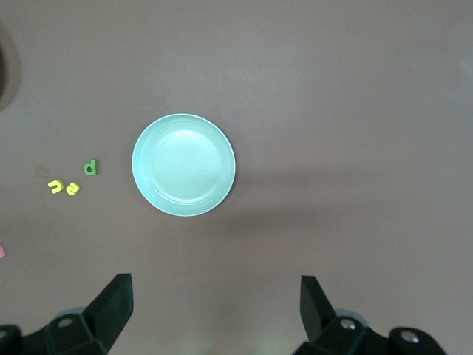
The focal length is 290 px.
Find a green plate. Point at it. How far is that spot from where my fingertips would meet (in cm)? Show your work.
Where the fingertips would meet: at (219, 282), depth ~ 16.4 cm
Green plate: at (182, 164), depth ~ 56.5 cm
Forward = object depth - fingertip depth = 56.5 - 16.4 = 40.1 cm
Right of the fingertips ~ -9.9 cm
Down from the fingertips ~ -8.8 cm
Total distance = sqrt(forward**2 + right**2 + down**2) = sqrt(40.1**2 + (-9.9)**2 + (-8.8)**2) = 42.2 cm
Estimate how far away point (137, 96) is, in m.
0.549
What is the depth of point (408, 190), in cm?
56.2
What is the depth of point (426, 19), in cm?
50.4
